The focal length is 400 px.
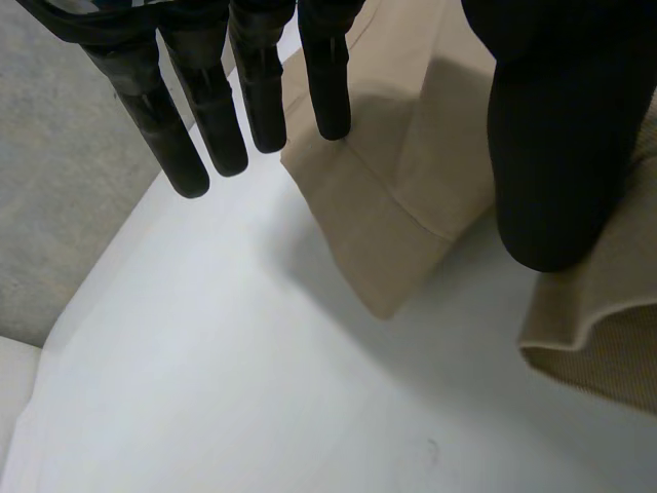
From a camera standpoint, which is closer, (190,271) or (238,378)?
(238,378)

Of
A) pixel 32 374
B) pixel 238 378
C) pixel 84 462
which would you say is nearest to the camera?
pixel 238 378

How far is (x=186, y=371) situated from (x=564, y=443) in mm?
184

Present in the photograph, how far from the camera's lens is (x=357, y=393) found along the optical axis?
0.442 ft

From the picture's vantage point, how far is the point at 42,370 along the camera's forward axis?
19.13 inches

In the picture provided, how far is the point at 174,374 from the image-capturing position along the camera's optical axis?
0.744 feet

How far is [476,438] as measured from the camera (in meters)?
0.10

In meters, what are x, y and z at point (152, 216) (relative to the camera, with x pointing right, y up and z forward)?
(-0.209, 0.040, 0.474)

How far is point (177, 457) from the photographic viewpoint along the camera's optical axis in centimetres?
18.5

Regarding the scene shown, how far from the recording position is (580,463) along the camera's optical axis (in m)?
0.09

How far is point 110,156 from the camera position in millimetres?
549

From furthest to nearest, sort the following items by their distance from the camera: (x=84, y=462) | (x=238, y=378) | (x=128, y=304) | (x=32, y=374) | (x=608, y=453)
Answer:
(x=32, y=374), (x=128, y=304), (x=84, y=462), (x=238, y=378), (x=608, y=453)

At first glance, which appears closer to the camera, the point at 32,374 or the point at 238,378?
the point at 238,378

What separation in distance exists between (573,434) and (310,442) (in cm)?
8.1

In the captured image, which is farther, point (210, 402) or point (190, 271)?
point (190, 271)

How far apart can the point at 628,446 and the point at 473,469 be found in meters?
0.03

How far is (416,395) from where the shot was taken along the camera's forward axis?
0.396ft

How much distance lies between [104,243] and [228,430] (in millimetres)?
504

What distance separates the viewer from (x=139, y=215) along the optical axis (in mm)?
536

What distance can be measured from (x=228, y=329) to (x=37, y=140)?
468 millimetres

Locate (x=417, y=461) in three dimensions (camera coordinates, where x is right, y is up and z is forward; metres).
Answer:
(0.024, -0.058, 0.110)

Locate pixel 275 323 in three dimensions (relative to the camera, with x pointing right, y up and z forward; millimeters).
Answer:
(-25, -34, 185)

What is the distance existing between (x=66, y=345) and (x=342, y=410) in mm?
450
